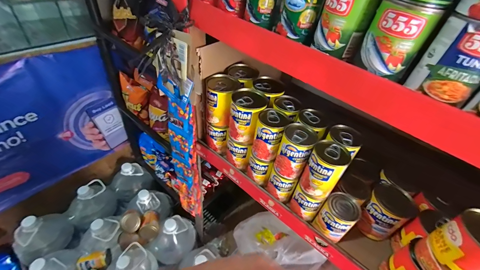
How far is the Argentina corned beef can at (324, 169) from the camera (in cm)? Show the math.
Edges: (338, 144), (307, 194)
True size ≈ 9.5 cm
Size in the image = √((338 − 307)² + (194 − 144)²) = 59 px
Focal length ≈ 230 px
Distance = focal length × true size / size in the image = 230 × 9.5 / 59 = 37.0 cm
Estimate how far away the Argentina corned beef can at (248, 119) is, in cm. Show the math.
Edges: (248, 88), (248, 144)
True size ≈ 10.7 cm
Size in the image = 144 − 88 = 56 px
Distance = focal length × true size / size in the image = 230 × 10.7 / 56 = 43.9 cm
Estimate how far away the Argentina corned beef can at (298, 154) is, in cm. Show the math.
Edges: (306, 126), (280, 175)
True size ≈ 9.5 cm
Size in the image = √((306 − 280)² + (175 − 126)²) = 55 px
Distance = focal length × true size / size in the image = 230 × 9.5 / 55 = 39.7 cm
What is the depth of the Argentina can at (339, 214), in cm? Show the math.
Edges: (352, 198), (322, 234)
True size ≈ 8.0 cm
Size in the image = √((352 − 322)² + (234 − 198)²) = 47 px
Distance = focal length × true size / size in the image = 230 × 8.0 / 47 = 39.1 cm
